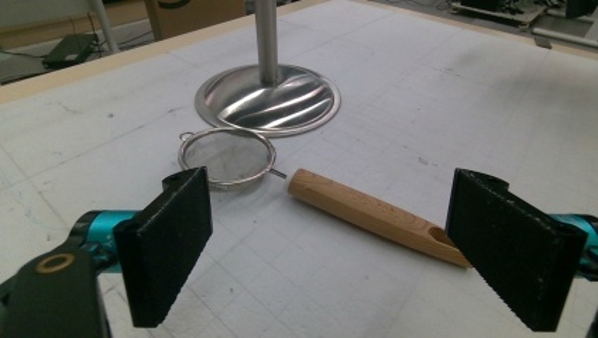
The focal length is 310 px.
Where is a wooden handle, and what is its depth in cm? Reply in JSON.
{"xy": [365, 211], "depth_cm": 18.9}
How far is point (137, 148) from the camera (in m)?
0.249
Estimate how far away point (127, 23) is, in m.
2.279
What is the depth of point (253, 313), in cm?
15.6
